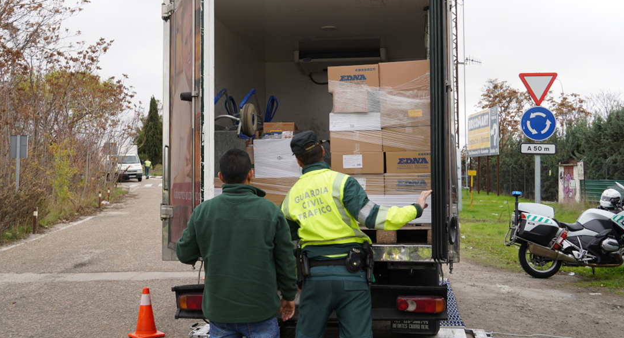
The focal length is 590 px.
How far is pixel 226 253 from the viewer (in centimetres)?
280

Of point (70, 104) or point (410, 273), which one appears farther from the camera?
point (70, 104)

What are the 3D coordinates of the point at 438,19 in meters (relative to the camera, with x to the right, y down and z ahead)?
(0.79, -0.93, 3.70)

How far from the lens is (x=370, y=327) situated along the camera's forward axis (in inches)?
126

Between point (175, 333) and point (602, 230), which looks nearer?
point (175, 333)

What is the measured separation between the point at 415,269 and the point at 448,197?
854 mm

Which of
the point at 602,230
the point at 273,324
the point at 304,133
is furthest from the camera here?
the point at 602,230

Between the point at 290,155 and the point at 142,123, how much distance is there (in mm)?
20943

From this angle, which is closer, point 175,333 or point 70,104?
point 175,333

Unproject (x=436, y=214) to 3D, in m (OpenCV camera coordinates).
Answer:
(0.75, 0.28, 3.61)

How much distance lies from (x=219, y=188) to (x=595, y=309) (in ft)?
13.6

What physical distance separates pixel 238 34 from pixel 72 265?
4.89m

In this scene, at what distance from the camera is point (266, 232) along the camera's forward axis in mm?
2793

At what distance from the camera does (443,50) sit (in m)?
3.68

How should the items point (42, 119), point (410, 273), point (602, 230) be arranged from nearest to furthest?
1. point (410, 273)
2. point (602, 230)
3. point (42, 119)

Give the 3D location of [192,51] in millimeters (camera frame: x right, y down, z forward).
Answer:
(-818, -803, 4068)

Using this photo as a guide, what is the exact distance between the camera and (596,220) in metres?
7.79

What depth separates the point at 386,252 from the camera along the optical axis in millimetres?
4013

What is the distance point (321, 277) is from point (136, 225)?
11877mm

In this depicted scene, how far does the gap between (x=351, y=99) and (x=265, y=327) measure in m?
2.17

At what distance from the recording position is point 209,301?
112 inches

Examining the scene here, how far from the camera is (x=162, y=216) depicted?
14.5 feet

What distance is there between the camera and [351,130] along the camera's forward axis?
449cm
